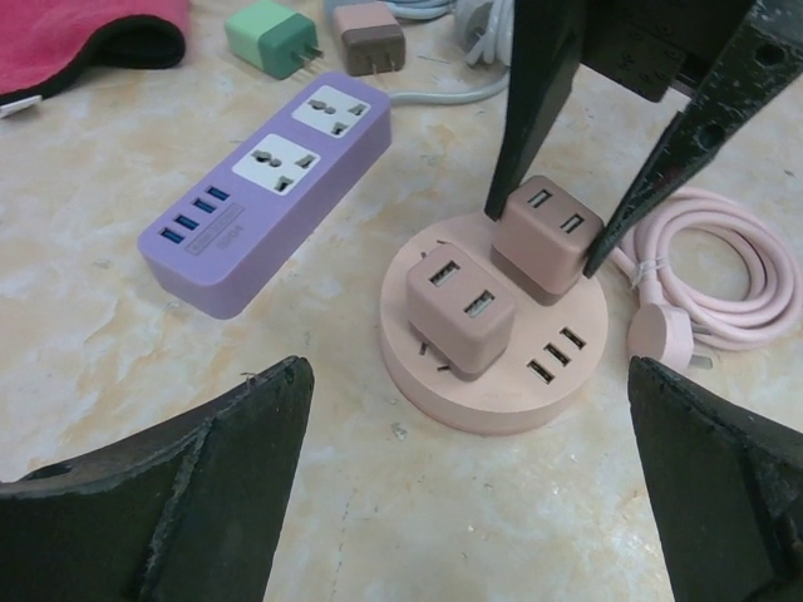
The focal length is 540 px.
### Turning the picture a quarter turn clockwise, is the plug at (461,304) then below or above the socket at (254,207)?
below

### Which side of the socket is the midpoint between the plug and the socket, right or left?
right

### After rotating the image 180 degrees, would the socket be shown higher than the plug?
no

